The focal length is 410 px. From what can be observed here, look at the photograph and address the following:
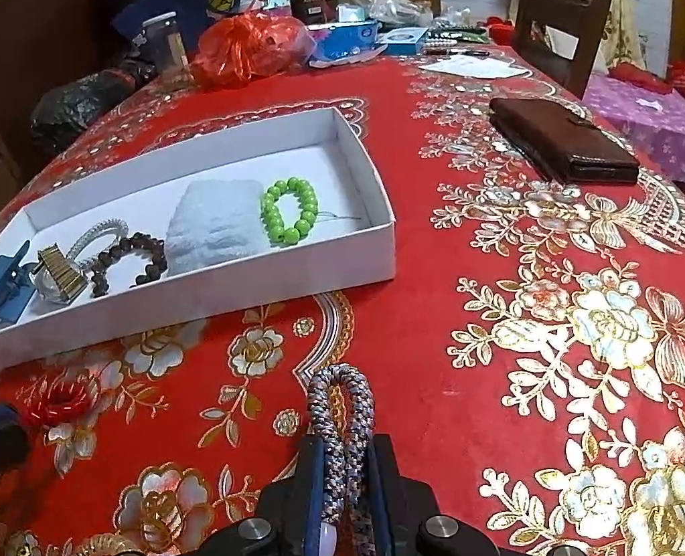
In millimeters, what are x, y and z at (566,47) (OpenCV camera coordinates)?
(467, -514, 688)

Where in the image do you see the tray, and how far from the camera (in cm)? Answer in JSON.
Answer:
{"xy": [198, 296], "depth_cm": 19.6}

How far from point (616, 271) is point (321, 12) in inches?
35.95

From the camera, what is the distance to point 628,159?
27.2 centimetres

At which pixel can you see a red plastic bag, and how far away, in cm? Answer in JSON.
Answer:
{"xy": [252, 46], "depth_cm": 63.8}

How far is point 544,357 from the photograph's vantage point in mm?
164

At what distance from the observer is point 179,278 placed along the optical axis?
0.604ft

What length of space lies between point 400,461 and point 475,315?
81 millimetres

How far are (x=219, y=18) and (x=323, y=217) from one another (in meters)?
0.819

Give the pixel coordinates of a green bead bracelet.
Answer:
[289,209]

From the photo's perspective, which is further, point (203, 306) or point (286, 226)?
point (286, 226)

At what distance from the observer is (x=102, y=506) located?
13.2cm

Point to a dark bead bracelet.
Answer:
(126,265)

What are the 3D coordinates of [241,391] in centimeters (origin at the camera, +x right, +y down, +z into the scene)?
(-4.4, 4.8, 17.1)

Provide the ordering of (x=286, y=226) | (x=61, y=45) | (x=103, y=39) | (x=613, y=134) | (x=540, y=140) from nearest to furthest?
(x=286, y=226) → (x=540, y=140) → (x=613, y=134) → (x=61, y=45) → (x=103, y=39)

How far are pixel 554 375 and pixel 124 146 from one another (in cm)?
58.0

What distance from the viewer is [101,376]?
187 mm

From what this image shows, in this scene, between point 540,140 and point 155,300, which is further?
point 540,140

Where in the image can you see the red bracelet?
[62,403]

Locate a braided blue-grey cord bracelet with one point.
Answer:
(339, 403)

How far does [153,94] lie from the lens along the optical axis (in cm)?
78.2

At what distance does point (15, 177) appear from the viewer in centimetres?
78.8

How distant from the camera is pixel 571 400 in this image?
0.478ft
